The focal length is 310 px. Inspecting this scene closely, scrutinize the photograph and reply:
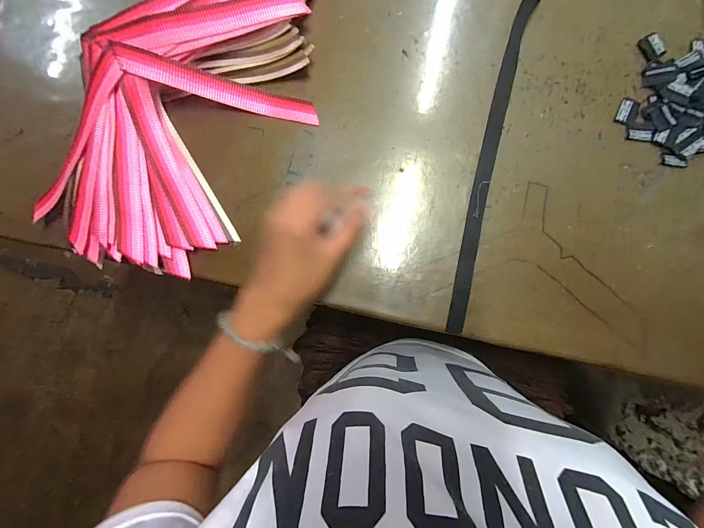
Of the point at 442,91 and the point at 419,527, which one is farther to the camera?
the point at 442,91

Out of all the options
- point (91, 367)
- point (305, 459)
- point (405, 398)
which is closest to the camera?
point (305, 459)

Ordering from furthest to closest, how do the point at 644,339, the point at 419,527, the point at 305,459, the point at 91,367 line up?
the point at 91,367 → the point at 644,339 → the point at 305,459 → the point at 419,527

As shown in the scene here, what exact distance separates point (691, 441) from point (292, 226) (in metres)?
0.74

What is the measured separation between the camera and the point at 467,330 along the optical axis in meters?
0.31

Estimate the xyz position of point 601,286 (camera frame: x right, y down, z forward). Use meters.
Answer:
(0.248, 0.022, 0.303)

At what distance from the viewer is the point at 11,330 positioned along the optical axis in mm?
329

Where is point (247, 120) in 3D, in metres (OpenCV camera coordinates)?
(-0.116, -0.160, 0.343)

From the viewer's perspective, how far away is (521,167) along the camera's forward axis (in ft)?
1.04

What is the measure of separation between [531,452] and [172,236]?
36.1 cm

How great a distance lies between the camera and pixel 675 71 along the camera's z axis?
300 millimetres

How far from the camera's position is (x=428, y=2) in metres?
0.33

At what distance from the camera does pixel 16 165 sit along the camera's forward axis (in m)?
0.38

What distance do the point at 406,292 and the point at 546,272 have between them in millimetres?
141

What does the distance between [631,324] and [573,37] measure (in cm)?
29.8

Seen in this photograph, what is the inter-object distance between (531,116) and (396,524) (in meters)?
0.36

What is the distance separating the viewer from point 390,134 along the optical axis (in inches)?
13.01

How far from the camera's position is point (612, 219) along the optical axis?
12.06 inches

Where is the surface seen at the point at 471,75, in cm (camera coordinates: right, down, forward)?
(12.8, -20.1, 32.6)

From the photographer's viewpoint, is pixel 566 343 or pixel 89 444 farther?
pixel 89 444

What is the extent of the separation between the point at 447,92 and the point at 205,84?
0.26 meters

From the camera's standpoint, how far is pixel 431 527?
0.471 ft

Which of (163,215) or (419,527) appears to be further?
(163,215)
